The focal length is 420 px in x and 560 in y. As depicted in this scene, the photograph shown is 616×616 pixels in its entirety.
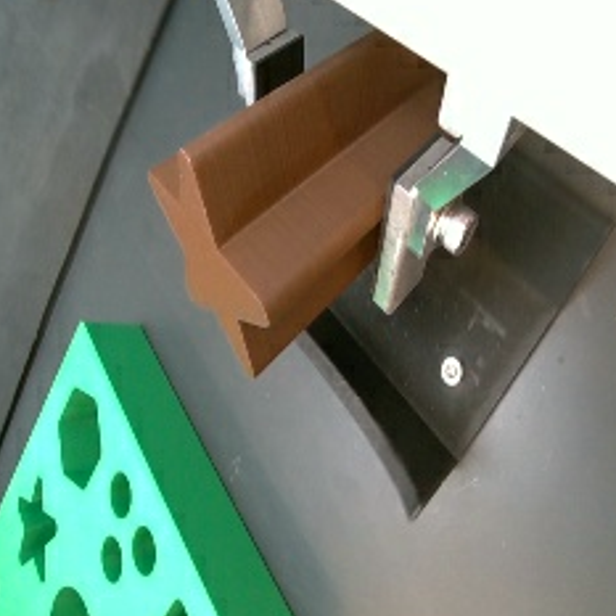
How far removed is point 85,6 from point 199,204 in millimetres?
304

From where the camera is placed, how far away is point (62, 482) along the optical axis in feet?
0.96

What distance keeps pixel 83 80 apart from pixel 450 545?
368 mm

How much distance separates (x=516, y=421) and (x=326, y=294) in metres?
0.12

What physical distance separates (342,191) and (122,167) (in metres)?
0.30

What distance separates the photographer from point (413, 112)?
5.52 inches

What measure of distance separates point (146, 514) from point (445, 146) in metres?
0.23

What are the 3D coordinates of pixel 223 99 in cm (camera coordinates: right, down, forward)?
(-6.2, -11.5, 30.1)

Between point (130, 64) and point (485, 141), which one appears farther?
point (130, 64)

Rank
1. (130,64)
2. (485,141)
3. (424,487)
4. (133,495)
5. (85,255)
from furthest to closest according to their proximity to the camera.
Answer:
1. (85,255)
2. (130,64)
3. (133,495)
4. (424,487)
5. (485,141)

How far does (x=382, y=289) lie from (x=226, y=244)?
0.05 meters

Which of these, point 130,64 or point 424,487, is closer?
point 424,487

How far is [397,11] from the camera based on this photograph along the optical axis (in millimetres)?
79

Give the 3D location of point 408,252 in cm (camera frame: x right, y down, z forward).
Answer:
(2.9, -1.2, 11.8)

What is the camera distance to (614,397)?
0.587 feet

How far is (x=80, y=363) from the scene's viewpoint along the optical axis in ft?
0.94

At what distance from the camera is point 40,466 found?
1.004 feet

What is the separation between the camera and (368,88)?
0.436 feet

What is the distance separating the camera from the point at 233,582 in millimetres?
236

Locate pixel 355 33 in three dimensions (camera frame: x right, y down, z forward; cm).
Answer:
(2.9, -12.5, 24.9)

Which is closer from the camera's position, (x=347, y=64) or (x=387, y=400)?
(x=347, y=64)

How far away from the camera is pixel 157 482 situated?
24.6cm

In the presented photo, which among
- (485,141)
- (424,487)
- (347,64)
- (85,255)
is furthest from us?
(85,255)
